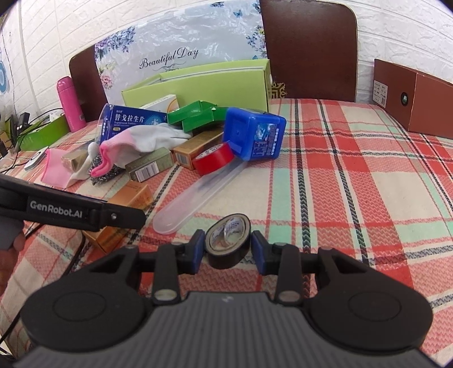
Query: Estimate the blue case near (254, 133)'s real width, not how big it looks in the image.
1. 12 cm
2. 20 cm
3. 7 cm
Result: 3
Query: how far away is the pink bottle from the camera in this shot
1. 28 cm
2. 17 cm
3. 47 cm
4. 79 cm
Result: 3
Query: Would you say the green box near (241, 83) or the blue case near (254, 133) is farther from the camera?
1. the green box
2. the blue case
Result: 1
